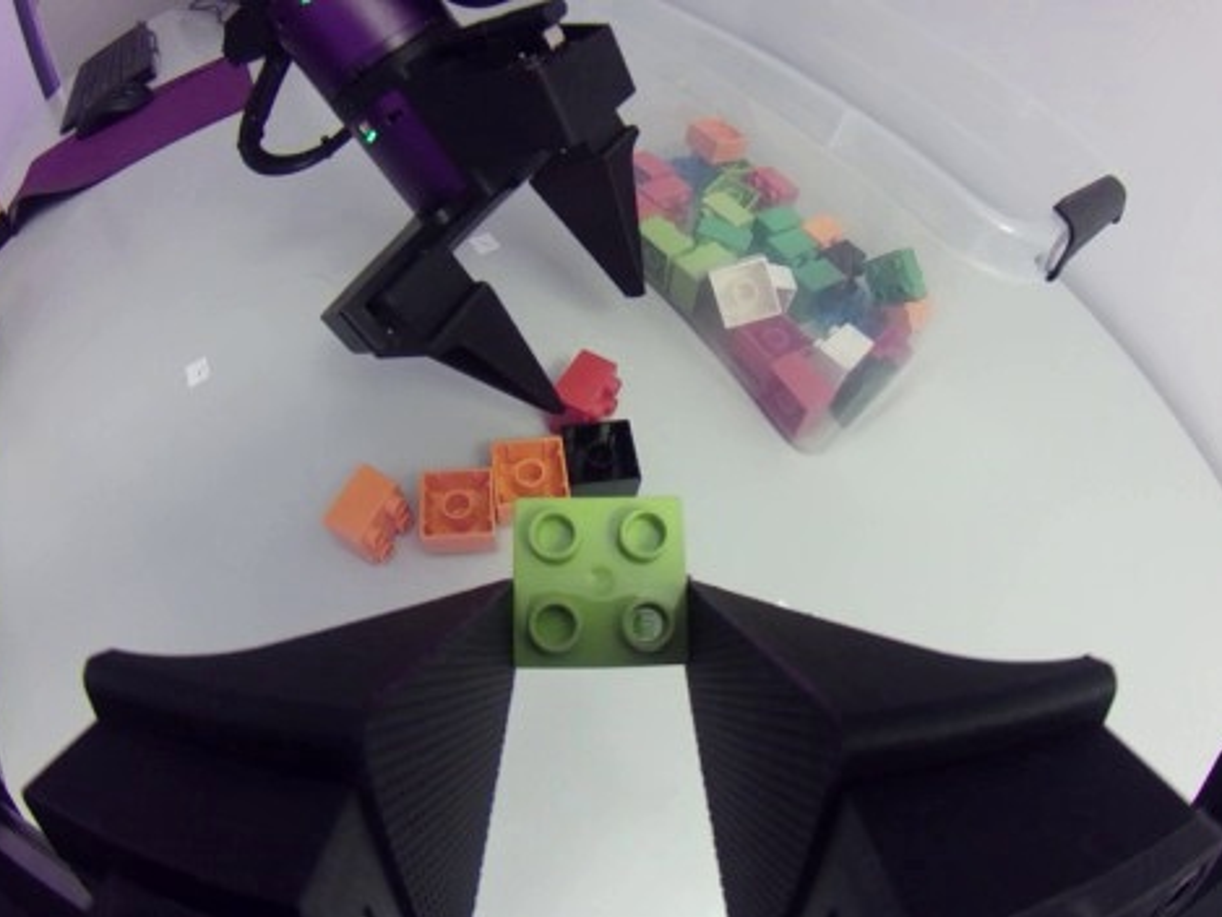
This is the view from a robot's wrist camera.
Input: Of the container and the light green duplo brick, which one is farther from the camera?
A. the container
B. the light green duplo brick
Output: A.
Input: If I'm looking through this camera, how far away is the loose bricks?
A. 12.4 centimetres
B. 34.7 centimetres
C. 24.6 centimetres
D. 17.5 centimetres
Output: C.
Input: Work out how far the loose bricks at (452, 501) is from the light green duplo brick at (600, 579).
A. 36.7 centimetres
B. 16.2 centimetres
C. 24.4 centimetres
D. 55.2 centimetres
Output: B.
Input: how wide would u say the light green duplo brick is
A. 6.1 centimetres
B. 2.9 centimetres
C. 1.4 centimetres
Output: B.
